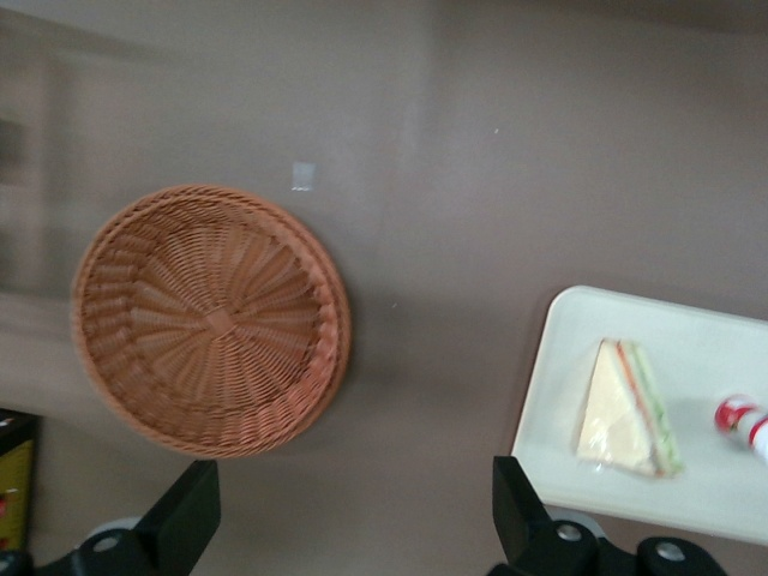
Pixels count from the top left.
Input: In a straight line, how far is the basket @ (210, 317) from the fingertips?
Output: 40.9 cm
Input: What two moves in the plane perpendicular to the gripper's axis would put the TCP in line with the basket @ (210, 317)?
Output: 18.6 cm to the left / 3.3 cm down
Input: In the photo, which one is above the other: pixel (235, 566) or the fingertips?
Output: the fingertips
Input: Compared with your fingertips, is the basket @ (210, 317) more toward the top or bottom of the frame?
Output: top
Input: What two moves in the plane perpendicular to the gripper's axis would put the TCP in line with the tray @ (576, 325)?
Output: 23.2 cm to the right / 4.5 cm down
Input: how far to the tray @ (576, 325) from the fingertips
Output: 43.8 cm
